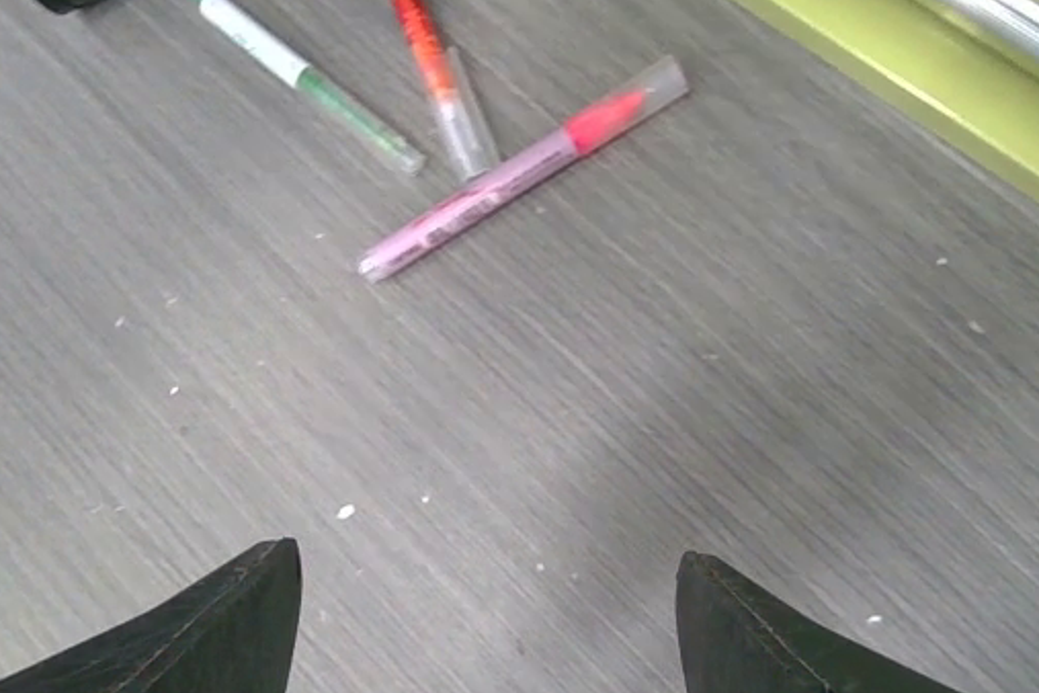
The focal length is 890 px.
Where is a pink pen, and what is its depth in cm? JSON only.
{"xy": [654, 91], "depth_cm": 27.1}
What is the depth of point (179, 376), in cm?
32.4
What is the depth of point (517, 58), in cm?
29.2
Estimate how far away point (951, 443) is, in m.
0.26
